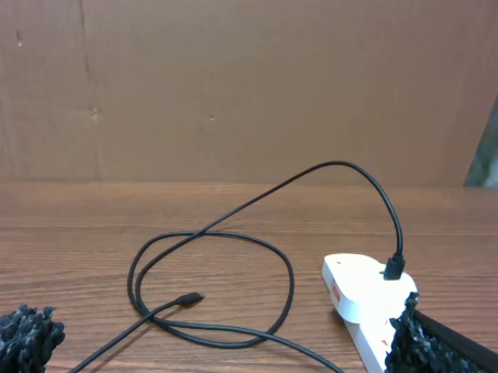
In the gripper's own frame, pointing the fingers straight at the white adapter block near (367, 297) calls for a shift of 12 centimetres to the right and 13 centimetres down.
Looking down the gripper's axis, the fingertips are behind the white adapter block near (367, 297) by 17 centimetres.
